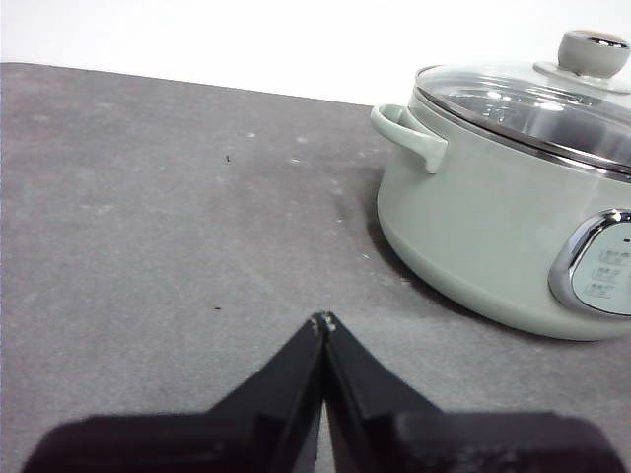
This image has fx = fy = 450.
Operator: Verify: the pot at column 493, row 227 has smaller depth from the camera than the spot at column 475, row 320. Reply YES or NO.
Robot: YES
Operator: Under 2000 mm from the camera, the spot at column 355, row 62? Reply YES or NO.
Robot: YES
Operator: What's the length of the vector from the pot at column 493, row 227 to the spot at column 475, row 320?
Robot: They're about 8.4 cm apart.
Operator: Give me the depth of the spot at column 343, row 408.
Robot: Looks like 9.0 cm.
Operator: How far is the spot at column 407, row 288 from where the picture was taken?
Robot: It's 35.5 cm away.
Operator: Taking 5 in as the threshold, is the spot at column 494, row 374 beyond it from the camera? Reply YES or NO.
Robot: YES
